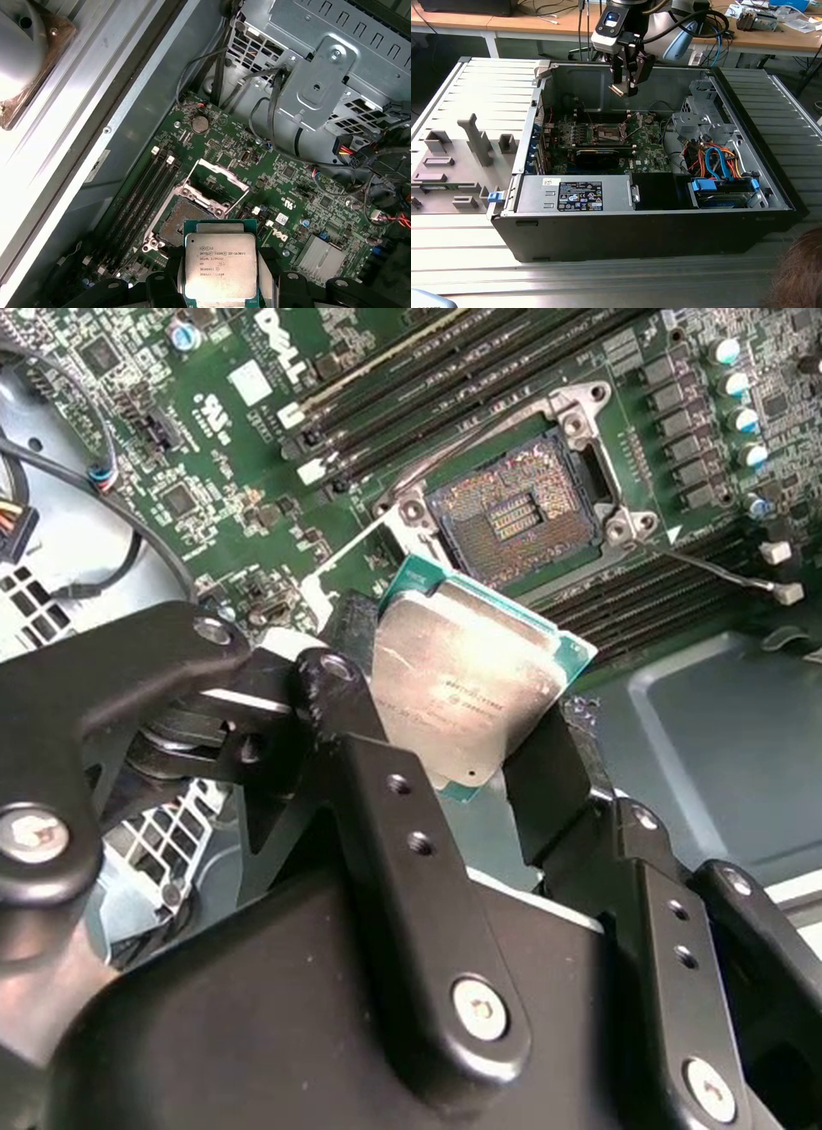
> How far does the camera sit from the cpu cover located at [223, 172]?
approximately 309 mm
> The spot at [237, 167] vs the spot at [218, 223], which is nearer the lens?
the spot at [218, 223]
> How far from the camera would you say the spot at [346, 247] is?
approximately 310 mm
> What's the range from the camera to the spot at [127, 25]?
approximately 317 mm
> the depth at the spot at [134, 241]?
approximately 303 mm
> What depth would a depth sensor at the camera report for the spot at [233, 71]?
approximately 330 mm
